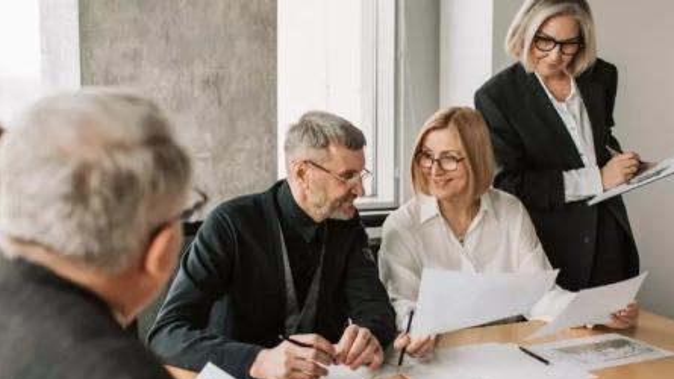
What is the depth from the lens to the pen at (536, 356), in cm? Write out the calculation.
Edge pixels: (518, 347), (550, 364)
True span parallel to the image plane ~ 8.0 cm
Span in pixels = sqrt((550 - 518)**2 + (364 - 347)**2) = 36 px
Focal length ~ 800 px
Distance from the camera = focal length * true span / span in pixels = 800 * 8.0 / 36 = 177.8 cm
